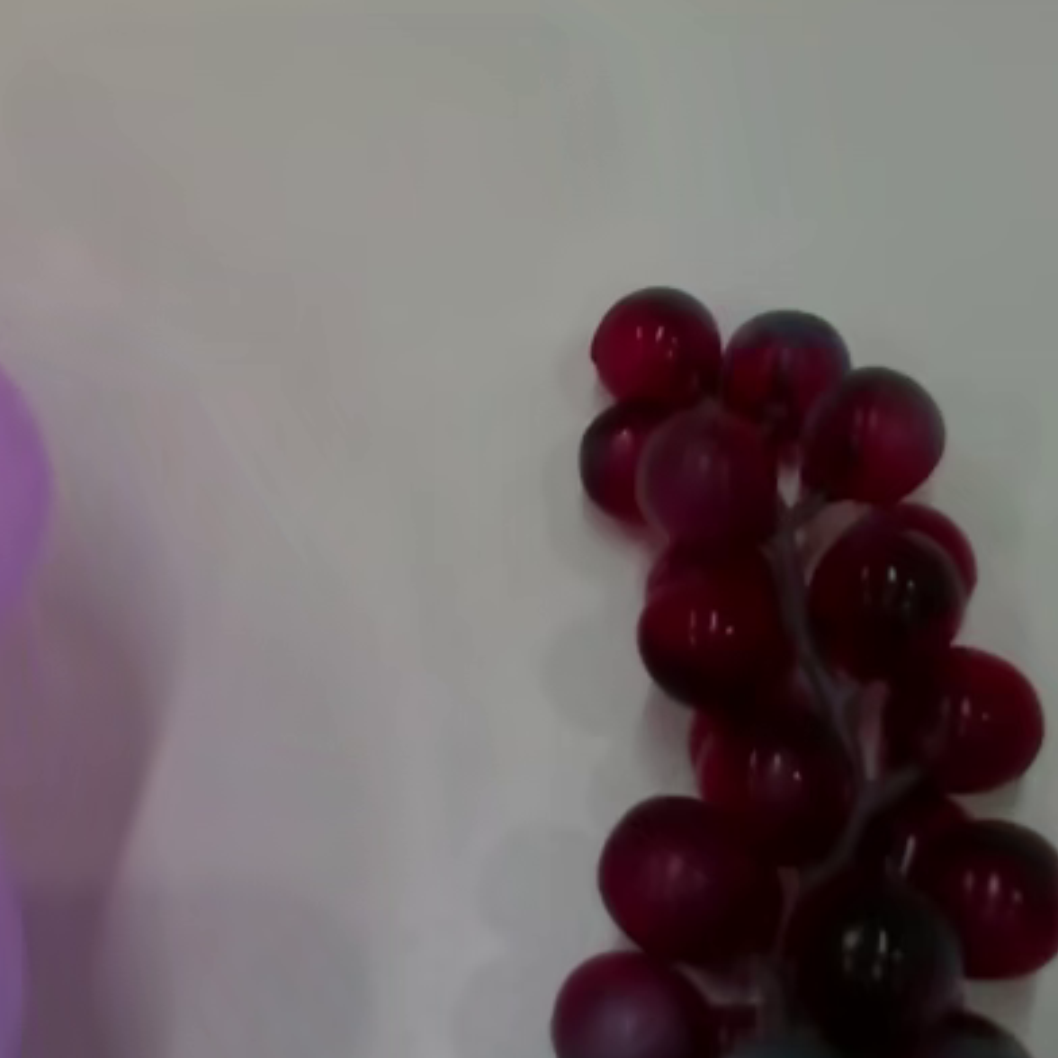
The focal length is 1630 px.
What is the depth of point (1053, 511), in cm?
24.9
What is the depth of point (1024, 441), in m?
0.254
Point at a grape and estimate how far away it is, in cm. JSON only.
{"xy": [686, 886], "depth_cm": 21.6}
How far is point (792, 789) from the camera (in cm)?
22.2
